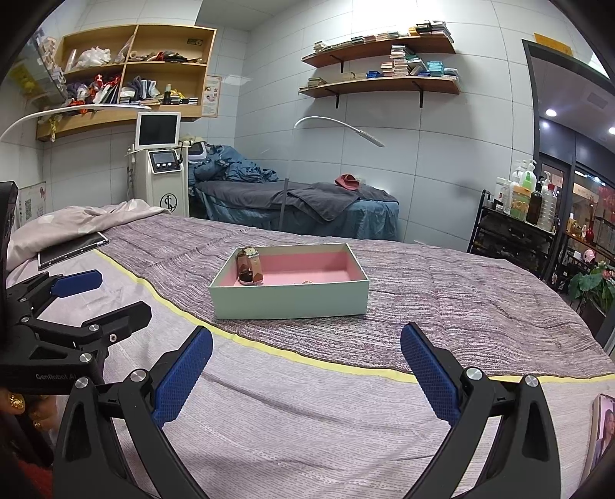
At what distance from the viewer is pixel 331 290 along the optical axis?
0.279m

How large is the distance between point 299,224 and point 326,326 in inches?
32.07

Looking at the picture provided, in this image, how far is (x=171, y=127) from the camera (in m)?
1.331

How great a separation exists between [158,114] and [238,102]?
161.0 centimetres

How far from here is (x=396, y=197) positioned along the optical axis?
1430 millimetres

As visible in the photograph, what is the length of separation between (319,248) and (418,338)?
330mm

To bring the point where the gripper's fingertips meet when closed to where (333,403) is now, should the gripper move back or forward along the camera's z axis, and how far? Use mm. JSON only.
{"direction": "forward", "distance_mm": 40}

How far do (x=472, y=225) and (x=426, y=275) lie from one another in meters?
1.062

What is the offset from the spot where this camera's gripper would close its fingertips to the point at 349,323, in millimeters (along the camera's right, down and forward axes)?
(51, 43, 153)

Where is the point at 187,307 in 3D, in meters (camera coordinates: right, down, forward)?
(-0.174, 0.071, 0.305)

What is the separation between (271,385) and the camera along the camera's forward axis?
189 mm

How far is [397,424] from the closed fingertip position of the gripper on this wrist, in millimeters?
118

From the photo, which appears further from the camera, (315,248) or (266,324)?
(315,248)

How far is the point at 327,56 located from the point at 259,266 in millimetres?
1851

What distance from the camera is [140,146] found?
118.2 cm

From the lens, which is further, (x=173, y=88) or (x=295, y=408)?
(x=173, y=88)

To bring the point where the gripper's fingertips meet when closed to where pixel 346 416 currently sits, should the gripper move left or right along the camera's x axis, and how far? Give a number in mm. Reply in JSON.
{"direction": "right", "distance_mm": 30}

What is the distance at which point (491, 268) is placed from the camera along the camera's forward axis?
15.57 inches

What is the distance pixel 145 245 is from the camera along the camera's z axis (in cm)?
48.5

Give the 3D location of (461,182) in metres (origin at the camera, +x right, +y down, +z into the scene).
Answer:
(0.888, -0.436, 1.095)

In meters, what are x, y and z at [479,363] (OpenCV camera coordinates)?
(0.181, 0.110, 0.181)

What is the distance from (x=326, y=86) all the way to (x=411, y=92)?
61.9cm

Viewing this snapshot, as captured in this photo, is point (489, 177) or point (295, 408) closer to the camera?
point (295, 408)

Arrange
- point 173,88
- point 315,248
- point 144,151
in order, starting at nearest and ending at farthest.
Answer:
1. point 315,248
2. point 144,151
3. point 173,88

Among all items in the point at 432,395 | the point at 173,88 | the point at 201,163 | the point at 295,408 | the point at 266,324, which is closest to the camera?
the point at 432,395

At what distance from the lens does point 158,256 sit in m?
0.438

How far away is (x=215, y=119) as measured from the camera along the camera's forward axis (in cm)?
238.1
